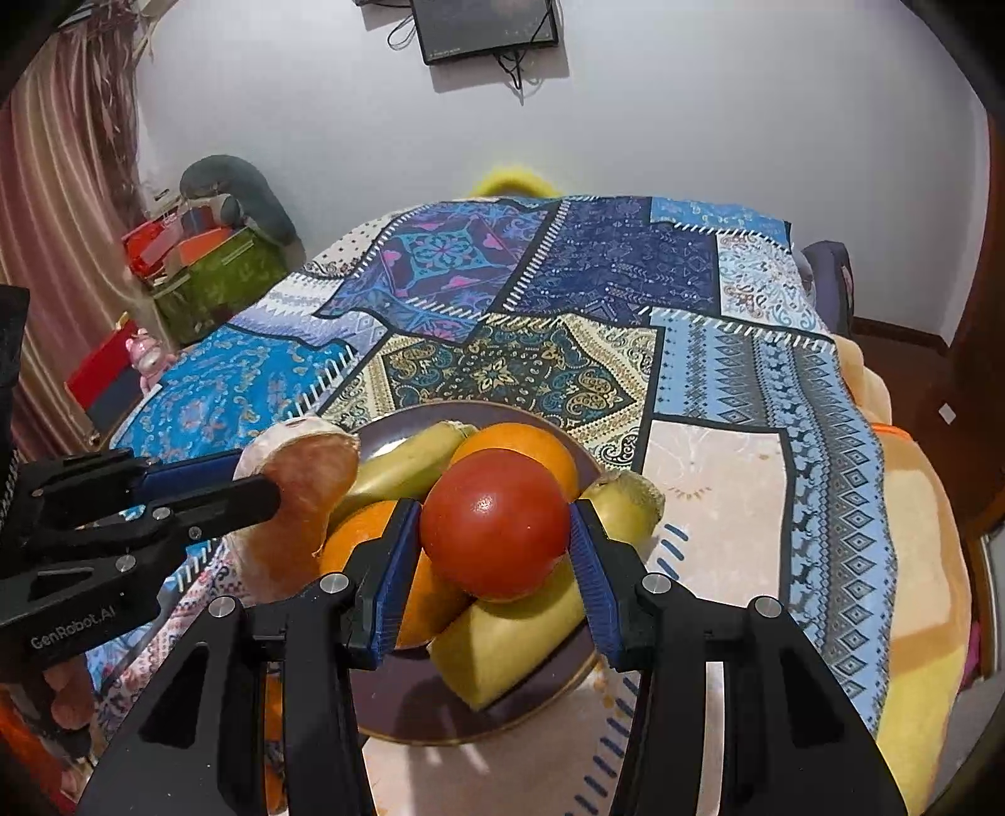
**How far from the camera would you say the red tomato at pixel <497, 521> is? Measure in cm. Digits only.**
10.5

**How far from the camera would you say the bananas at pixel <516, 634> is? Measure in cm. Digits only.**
12.6

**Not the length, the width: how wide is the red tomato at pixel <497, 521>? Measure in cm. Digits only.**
4.4

